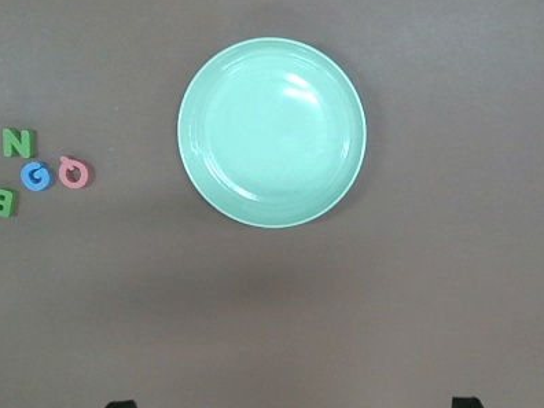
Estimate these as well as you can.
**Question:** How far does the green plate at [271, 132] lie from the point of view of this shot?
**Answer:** about 585 millimetres

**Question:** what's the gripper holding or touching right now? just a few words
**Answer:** nothing

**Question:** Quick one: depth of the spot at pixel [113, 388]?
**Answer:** about 667 millimetres

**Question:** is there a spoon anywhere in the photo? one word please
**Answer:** no

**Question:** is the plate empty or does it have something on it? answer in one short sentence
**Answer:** the plate is empty.

